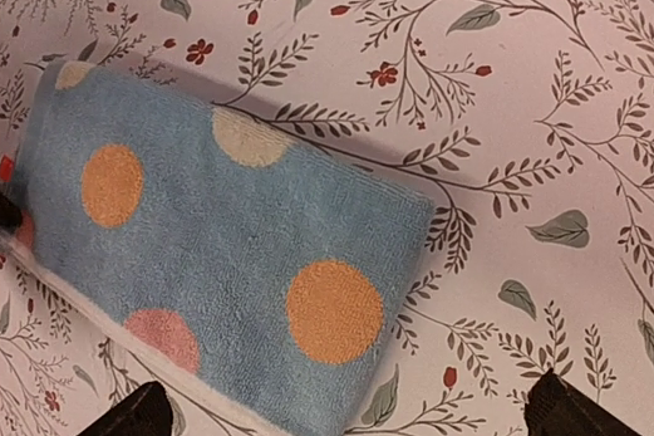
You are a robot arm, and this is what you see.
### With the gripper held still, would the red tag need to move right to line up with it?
Yes.

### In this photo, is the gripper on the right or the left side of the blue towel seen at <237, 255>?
Right.

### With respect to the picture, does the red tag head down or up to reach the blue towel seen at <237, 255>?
Down.

